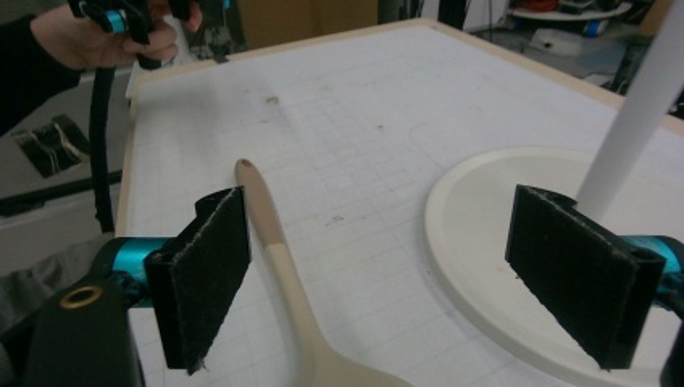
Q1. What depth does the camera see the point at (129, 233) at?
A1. 28.6 cm

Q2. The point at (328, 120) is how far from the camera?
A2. 40.6 cm

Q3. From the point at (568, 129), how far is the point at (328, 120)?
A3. 25.4 cm

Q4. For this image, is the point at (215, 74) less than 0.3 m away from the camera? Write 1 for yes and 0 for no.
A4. 0

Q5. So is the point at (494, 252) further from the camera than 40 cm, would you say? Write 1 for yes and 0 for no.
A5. 0

